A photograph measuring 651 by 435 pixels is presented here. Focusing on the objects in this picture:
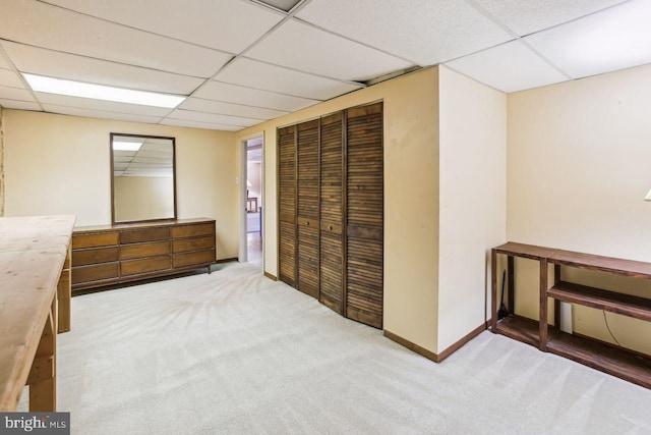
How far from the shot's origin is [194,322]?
125 inches

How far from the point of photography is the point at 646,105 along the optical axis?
2385mm

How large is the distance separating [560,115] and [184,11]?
3056mm

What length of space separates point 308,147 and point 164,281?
283cm

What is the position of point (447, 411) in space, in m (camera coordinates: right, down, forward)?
(0.75, 1.19, 1.95)

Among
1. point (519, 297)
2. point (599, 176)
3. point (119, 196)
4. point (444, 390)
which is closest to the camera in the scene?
point (444, 390)

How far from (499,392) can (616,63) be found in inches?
98.7

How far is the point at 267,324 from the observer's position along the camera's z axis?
3.14m

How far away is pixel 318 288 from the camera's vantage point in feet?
12.4

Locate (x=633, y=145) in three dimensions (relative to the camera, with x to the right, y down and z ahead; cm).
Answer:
(240, -56, 247)

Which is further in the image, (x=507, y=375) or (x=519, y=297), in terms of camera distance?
(x=519, y=297)

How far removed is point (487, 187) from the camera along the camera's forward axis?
2963 millimetres

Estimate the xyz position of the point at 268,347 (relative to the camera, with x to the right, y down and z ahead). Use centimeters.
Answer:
(-49, 111, 269)

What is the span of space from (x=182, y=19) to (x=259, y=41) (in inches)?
17.6

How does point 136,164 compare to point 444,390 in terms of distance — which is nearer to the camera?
point 444,390

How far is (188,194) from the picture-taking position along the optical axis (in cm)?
518

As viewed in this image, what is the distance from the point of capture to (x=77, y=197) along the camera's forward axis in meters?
4.28

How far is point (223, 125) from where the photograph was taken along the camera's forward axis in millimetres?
4965

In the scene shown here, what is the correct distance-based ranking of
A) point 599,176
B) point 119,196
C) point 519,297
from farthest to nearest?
point 119,196, point 519,297, point 599,176

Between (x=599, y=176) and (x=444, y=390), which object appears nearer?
(x=444, y=390)

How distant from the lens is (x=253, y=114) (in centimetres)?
411

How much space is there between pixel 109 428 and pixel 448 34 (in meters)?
3.00

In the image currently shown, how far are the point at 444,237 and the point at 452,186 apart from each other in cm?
42
